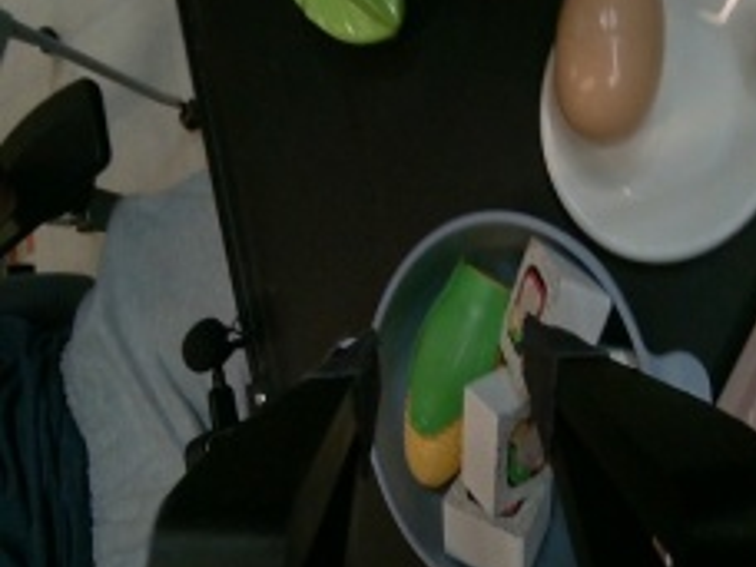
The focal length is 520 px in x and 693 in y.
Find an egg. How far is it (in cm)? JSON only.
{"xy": [608, 48], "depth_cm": 19.4}
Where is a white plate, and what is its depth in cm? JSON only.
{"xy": [717, 137], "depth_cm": 20.9}
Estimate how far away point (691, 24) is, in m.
0.213
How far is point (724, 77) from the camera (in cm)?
20.8
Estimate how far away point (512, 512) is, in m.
0.209
